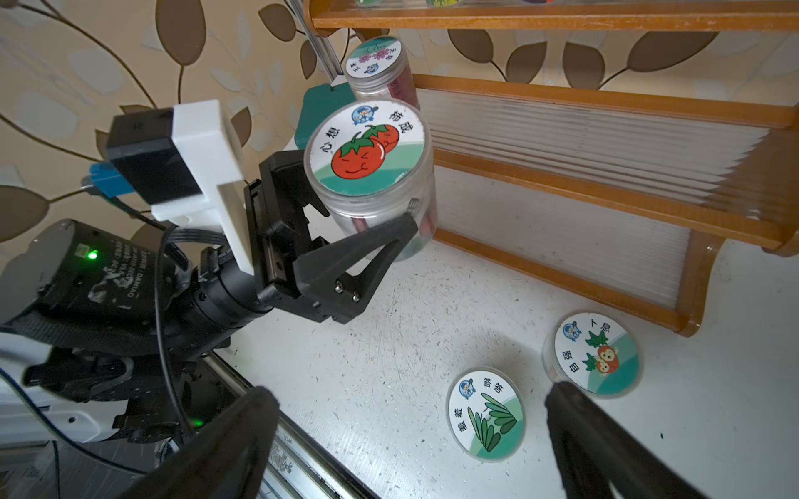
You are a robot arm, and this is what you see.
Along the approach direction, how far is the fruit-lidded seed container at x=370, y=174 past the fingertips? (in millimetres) 108 millimetres
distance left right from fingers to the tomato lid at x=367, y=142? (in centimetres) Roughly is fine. left 3 centimetres
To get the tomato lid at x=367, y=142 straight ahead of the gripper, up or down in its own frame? up
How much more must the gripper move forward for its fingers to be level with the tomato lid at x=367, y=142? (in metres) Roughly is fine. 0.13 metres
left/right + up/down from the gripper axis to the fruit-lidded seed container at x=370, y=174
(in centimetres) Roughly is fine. left 2 centimetres, up 5 centimetres
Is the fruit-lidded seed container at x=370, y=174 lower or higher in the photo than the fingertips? higher
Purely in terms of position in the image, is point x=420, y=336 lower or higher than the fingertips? higher
